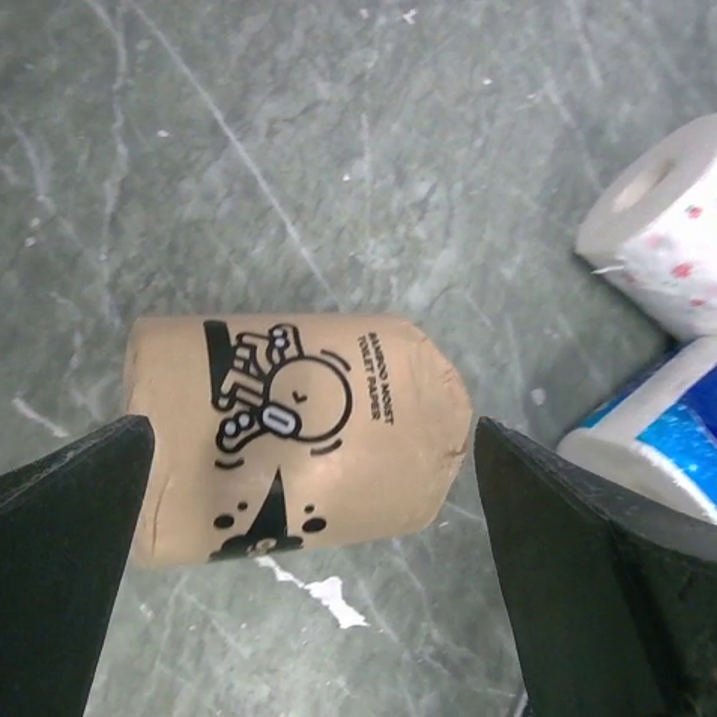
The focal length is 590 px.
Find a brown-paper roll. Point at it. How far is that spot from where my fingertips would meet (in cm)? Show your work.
Where the fingertips would meet: pixel (338, 434), depth ≈ 14.9 cm
Brown-paper roll: pixel (310, 432), depth ≈ 22.2 cm
Forward = object depth - fingertip depth = 22.2 - 14.9 = 7.3 cm
Right of the fingertips ≈ -1.0 cm
Down from the fingertips ≈ 0.8 cm
Straight-line distance = sqrt(forward^2 + right^2 + down^2) = sqrt(7.3^2 + (-1.0)^2 + 0.8^2) = 7.4 cm
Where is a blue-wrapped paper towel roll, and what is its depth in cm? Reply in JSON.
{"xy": [711, 438], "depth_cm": 29.0}
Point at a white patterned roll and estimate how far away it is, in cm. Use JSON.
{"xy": [704, 229], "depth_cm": 31.0}
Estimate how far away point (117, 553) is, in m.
0.122
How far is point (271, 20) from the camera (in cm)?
35.9
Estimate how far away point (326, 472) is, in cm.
22.5
